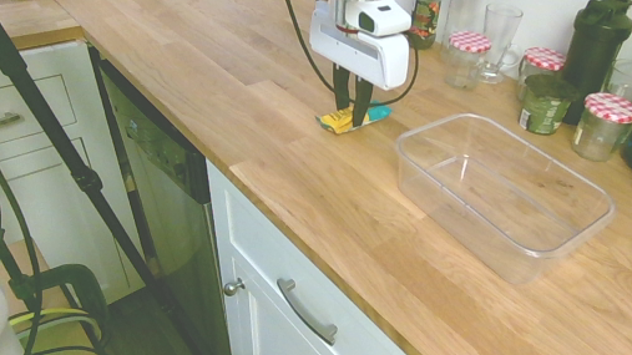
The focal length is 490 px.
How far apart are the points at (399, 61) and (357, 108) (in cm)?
12.7
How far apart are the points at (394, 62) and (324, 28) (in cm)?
15.8
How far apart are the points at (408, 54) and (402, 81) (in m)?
0.040
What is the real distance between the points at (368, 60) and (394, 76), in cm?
5.0
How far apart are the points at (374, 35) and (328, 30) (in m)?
0.131
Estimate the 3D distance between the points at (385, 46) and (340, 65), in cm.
13.1
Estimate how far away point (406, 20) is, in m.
0.687
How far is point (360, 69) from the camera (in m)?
0.739
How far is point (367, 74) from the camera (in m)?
0.732
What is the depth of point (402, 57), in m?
0.696
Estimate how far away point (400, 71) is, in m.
0.704
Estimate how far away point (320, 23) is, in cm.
78.2
